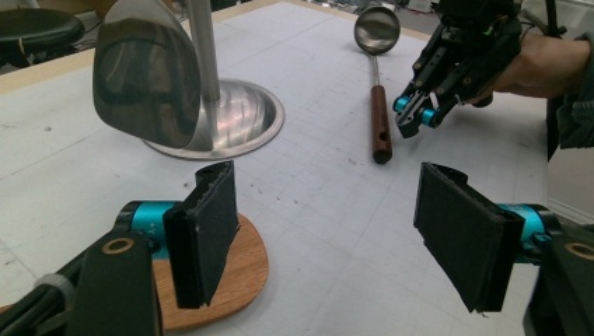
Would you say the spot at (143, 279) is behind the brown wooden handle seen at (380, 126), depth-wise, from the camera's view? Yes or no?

No

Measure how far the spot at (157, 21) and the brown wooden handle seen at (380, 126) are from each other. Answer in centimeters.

20.8 centimeters

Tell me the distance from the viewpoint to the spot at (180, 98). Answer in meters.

0.209 meters

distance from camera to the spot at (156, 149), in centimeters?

26.9 centimeters

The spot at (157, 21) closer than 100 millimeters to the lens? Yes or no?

No

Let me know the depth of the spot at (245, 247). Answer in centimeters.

19.9 centimeters

